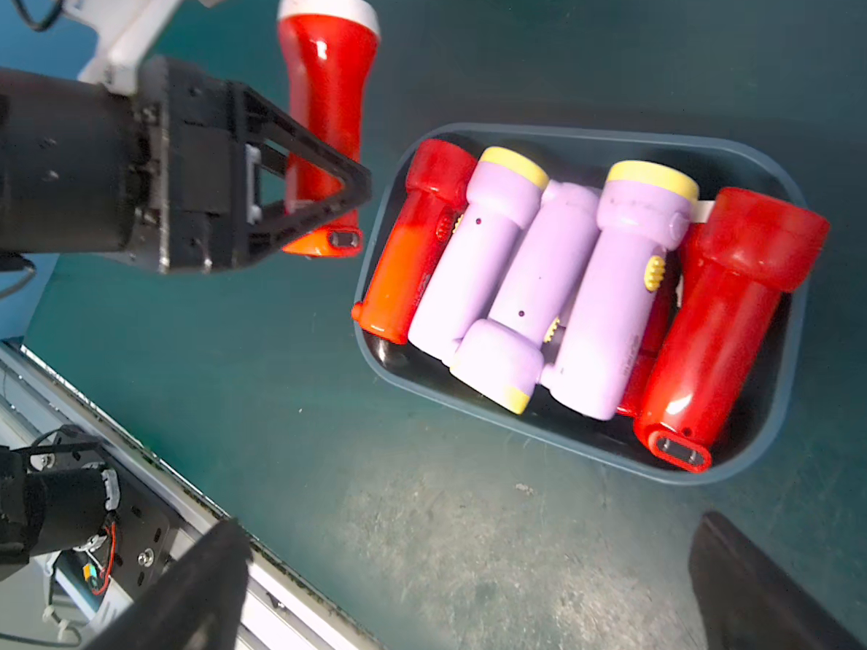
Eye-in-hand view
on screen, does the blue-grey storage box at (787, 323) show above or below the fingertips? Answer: Above
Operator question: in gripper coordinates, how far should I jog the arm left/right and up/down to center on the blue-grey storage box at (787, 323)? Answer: Right: 15.4 centimeters, down: 3.2 centimeters
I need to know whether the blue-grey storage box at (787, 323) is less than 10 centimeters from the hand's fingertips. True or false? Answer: False
